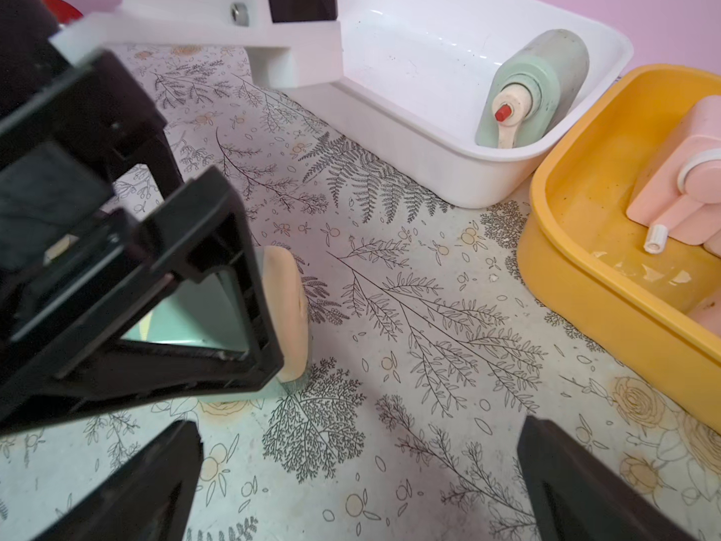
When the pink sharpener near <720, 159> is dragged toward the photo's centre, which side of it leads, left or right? left
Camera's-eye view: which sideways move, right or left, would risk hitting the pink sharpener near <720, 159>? right
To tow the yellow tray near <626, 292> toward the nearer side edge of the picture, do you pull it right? yes
